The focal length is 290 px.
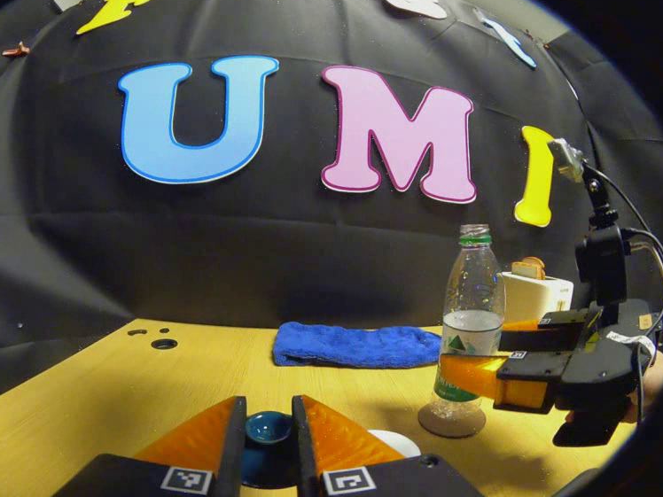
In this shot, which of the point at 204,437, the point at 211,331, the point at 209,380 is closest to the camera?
the point at 204,437

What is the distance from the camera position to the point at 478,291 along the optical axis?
0.234 meters

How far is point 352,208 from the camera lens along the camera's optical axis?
515 mm

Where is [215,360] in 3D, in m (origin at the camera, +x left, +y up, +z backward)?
(0.189, -0.217, -0.417)

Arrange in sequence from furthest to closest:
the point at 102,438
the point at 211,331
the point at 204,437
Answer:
the point at 211,331, the point at 102,438, the point at 204,437

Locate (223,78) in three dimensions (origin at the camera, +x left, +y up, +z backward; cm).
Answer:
(17.2, 36.5, -41.1)

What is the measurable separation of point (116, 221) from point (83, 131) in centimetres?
24.3

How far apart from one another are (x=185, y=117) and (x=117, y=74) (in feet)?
0.734

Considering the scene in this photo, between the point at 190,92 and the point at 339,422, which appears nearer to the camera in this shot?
the point at 339,422

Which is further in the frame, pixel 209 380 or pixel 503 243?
pixel 503 243

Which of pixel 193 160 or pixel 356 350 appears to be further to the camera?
pixel 356 350

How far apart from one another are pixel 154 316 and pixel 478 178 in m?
0.798

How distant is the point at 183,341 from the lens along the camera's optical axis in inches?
18.54

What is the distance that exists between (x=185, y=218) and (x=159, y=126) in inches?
8.24

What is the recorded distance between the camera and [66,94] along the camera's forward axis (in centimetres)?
32.2

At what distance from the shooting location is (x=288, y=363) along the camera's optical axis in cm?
43.6

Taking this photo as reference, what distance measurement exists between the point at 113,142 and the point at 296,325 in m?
0.570

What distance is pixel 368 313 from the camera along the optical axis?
594mm

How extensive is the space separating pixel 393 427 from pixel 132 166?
62.2 centimetres

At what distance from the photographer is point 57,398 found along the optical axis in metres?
0.182

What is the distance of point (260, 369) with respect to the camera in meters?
0.407

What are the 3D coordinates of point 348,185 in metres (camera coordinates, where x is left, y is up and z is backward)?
(-0.034, 0.127, -0.497)

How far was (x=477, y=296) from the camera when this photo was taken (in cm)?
23.3
